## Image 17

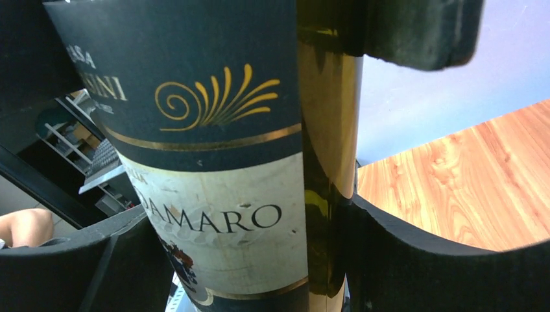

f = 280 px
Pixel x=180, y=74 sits 5.2 cm from the camera.
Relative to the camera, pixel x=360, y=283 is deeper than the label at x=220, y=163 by 3.7 cm.
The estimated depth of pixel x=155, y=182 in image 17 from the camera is 6.6 cm.
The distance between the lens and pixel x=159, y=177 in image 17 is 6.5 cm.
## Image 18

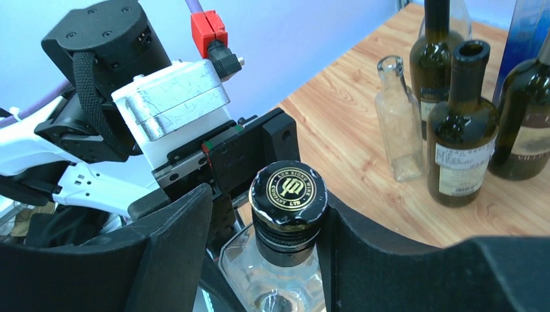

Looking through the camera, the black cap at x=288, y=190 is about 11.2 cm away.
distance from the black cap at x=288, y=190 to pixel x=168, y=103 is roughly 7.1 cm
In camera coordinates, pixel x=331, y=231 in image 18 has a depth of 10.2 cm.
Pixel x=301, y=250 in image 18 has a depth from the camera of 12.0 cm.
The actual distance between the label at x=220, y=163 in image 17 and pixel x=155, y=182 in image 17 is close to 1.8 cm.
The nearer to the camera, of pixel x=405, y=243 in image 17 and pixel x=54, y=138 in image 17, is pixel x=405, y=243 in image 17.
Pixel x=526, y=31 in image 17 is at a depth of 46.5 cm.
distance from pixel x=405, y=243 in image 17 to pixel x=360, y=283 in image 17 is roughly 3.5 cm
